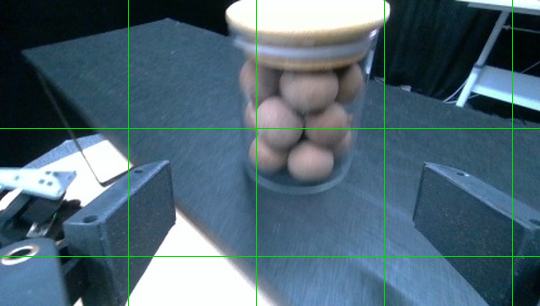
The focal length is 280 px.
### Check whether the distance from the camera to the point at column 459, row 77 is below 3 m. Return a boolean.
True

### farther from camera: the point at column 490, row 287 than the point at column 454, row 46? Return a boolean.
False

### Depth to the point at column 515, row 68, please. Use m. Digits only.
1.90

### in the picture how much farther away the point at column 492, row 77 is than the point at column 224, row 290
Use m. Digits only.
1.55

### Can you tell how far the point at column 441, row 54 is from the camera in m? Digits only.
2.03

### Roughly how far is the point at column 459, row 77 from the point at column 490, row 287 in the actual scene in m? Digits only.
2.49

